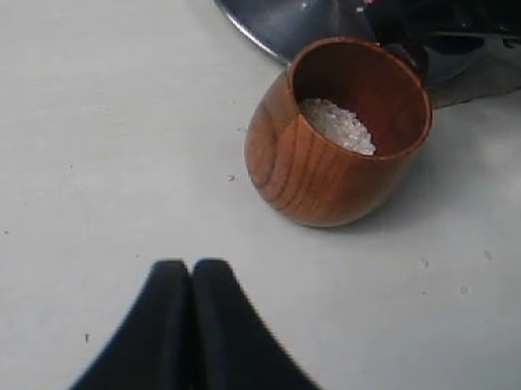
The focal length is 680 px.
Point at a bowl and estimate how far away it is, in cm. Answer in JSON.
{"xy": [320, 183], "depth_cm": 29.9}
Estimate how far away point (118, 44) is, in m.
0.390
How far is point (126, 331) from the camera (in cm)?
9.1
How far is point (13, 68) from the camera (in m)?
0.366
